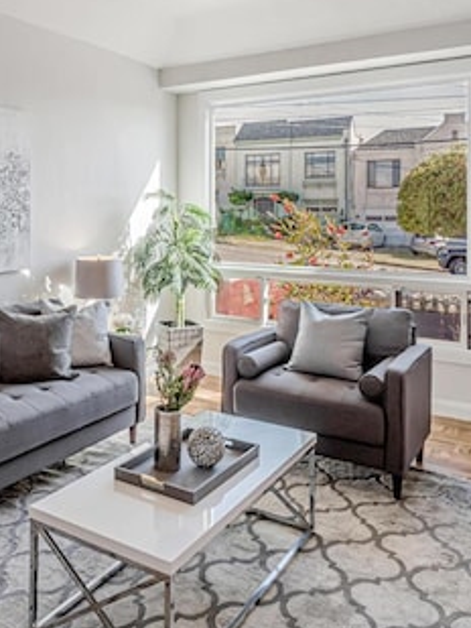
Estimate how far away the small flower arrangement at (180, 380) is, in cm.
241.8
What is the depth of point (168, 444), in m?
2.412
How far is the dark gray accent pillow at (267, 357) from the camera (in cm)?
360.5
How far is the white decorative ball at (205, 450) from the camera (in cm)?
237.9
